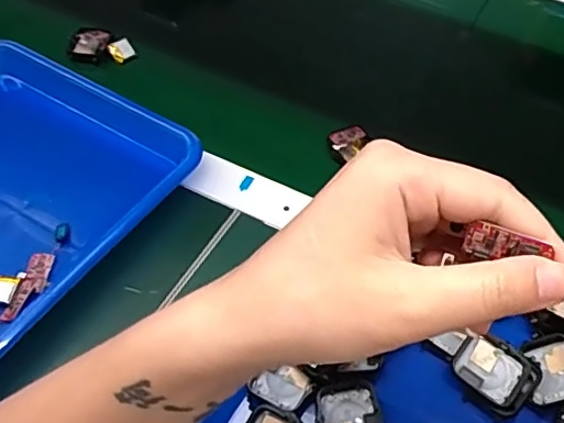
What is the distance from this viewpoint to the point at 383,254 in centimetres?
18.9

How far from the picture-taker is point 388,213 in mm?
190

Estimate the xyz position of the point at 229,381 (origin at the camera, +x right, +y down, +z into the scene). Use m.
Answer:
(-0.018, 0.062, 0.225)

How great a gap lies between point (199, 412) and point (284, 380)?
5.39 inches

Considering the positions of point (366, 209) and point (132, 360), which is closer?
point (366, 209)

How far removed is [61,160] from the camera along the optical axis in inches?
24.85

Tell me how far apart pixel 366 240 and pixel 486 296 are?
1.59 inches

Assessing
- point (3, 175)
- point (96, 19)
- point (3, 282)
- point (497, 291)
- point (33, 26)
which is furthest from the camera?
point (96, 19)

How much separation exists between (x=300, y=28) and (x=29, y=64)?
3.080ft

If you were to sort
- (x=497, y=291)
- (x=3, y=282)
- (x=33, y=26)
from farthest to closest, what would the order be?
(x=33, y=26) > (x=3, y=282) > (x=497, y=291)

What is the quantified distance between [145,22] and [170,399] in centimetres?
115.2

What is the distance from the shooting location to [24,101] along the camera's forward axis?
0.611 meters

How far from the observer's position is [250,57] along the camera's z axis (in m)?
1.498

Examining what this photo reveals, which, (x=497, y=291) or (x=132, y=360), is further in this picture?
(x=132, y=360)

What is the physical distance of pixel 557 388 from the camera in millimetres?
356

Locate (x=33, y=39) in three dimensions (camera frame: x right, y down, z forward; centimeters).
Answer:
(-38.1, -26.7, 99.1)

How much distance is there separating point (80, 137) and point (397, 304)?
527 mm

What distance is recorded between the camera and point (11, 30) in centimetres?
96.7

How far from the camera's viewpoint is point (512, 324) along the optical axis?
1.272 ft

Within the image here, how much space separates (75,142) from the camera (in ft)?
2.095

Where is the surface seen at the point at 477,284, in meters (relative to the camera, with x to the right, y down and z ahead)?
(0.060, 0.022, 0.183)

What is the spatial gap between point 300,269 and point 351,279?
0.060ft

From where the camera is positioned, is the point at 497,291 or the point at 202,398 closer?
the point at 497,291
